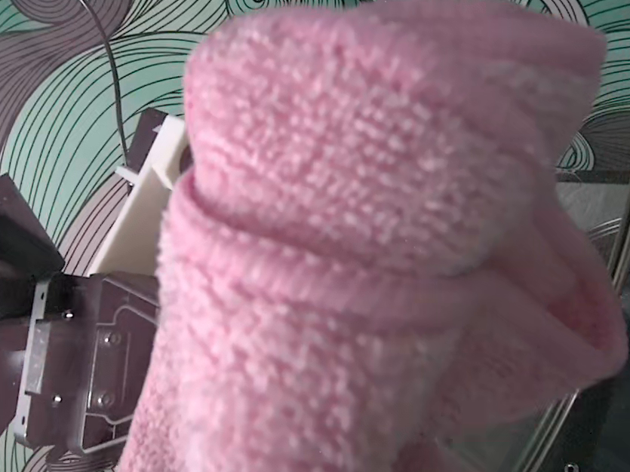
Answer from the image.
What's the depth to pixel (x=106, y=316)?
1) 102 millimetres
2) 203 millimetres
3) 287 millimetres
4) 144 millimetres
=> 2)
From where the camera stands, is pixel (x=98, y=291) or pixel (x=259, y=456) closer?
1) pixel (x=98, y=291)
2) pixel (x=259, y=456)
=> 2)
What's the z-distance of pixel (x=519, y=118) from the camera?
1) 7 millimetres
2) 32 millimetres
3) 15 millimetres
4) 70 millimetres
=> 4)
Give me the difference in range between pixel (x=147, y=191) and pixel (x=493, y=105), the first being farther.
1) 306 millimetres
2) 570 millimetres
3) 164 millimetres
4) 1061 millimetres
=> 3)
What depth does the camera see pixel (x=560, y=109) at?
1) 43 millimetres
2) 25 millimetres
3) 74 millimetres
=> 3)
How far is pixel (x=259, y=456) located from pixel (x=560, y=109)?
1) 60 millimetres
2) 130 millimetres
=> 1)
